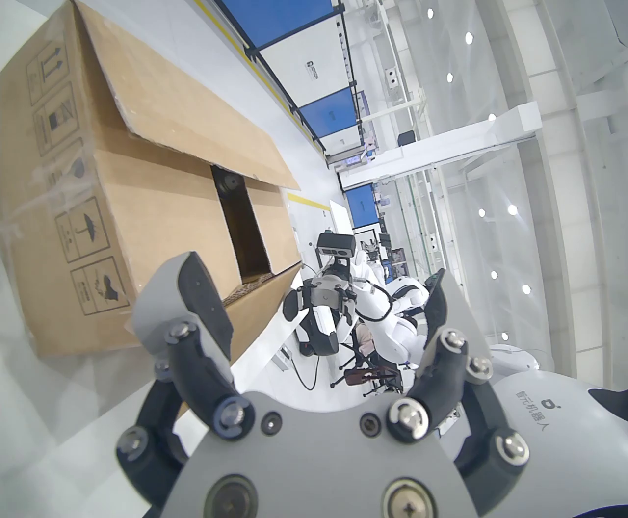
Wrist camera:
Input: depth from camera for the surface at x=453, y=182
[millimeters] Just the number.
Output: 6081
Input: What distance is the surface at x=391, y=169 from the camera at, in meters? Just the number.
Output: 5.817
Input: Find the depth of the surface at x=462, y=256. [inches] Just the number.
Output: 249.1
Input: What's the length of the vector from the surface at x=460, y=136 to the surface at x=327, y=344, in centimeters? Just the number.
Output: 526.8
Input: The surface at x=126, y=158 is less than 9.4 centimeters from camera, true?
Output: No.
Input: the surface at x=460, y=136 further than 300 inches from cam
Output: No.
